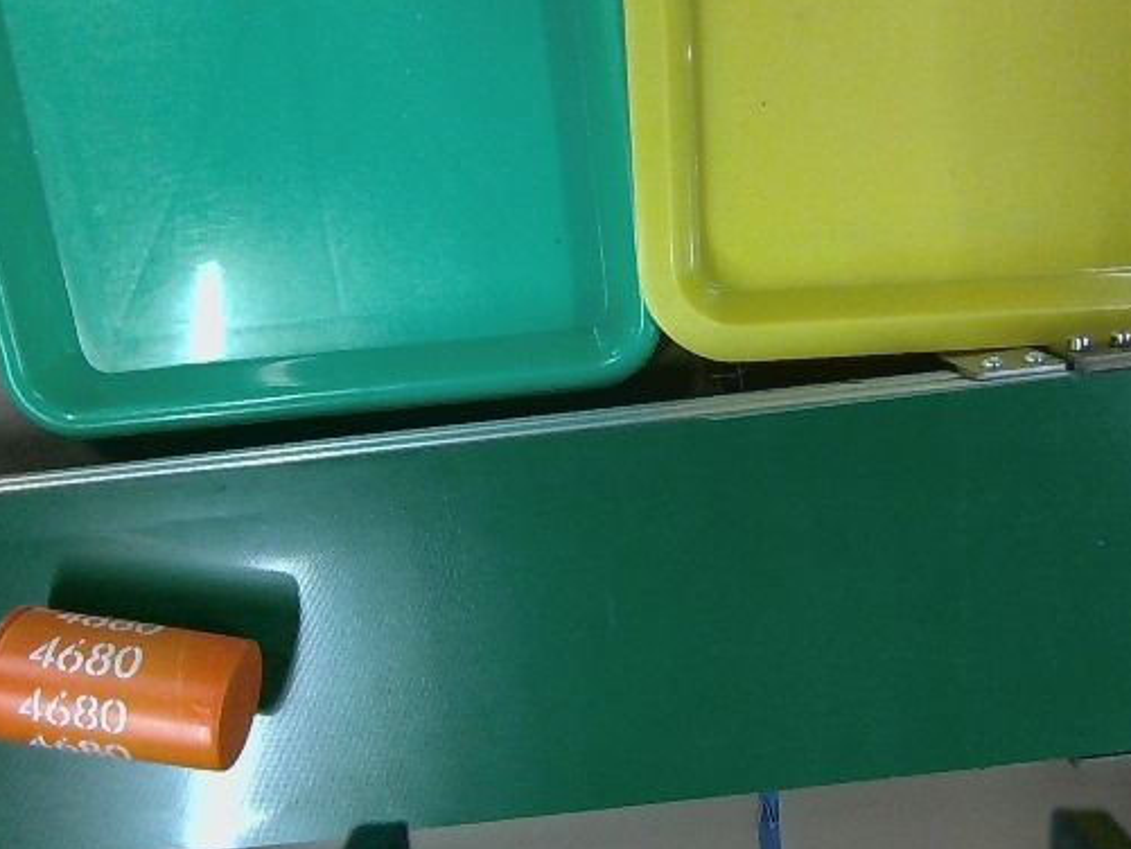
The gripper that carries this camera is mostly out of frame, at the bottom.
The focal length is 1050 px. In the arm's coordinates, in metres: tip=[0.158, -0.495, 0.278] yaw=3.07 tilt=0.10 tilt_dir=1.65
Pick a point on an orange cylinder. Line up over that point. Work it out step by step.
Orange cylinder: at (86, 685)
Going straight down, the gripper lands at: (670, 500)
Gap right in the picture ≈ -0.200 m
Gap up in the picture ≈ -0.052 m
Picture right, in the arm's axes = (cos(yaw), sin(yaw)) = (cos(3.07), sin(3.07)) = (-0.997, 0.072)
Picture up, in the arm's axes = (-sin(yaw), cos(yaw)) = (-0.072, -0.997)
Move = gap right × picture right + gap up × picture up = -0.200 × (-0.997, 0.072) + (-0.052) × (-0.072, -0.997) = (0.203, 0.037) m
Goal = tip + move = (0.158, -0.495) + (0.203, 0.037) = (0.361, -0.458) m
Distance to move = √(0.203² + 0.037²) = 0.206 m
Lined up before moving (within 0.02 m)? 0.206 ≥ 0.02, so no
